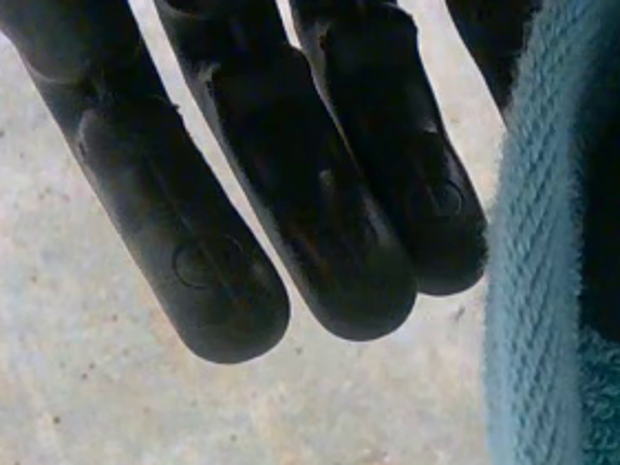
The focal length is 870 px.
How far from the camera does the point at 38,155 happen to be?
0.80 m

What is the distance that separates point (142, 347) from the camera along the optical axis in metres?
0.72

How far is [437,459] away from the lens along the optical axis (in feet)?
2.13

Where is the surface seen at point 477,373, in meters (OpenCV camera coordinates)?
(0.132, 0.111, 0.669)

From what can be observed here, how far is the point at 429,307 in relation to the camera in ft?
2.28

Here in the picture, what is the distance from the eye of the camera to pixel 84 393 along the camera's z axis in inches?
28.21

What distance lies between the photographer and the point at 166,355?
2.351 feet

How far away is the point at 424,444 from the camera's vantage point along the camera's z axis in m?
0.66

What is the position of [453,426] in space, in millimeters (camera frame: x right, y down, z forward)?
(111, 151, 658)

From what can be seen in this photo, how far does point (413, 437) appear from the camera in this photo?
0.66 meters

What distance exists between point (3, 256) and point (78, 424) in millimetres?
159

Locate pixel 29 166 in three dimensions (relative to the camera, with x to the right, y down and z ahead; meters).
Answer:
(-0.232, -0.053, 0.797)

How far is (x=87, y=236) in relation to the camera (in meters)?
0.77
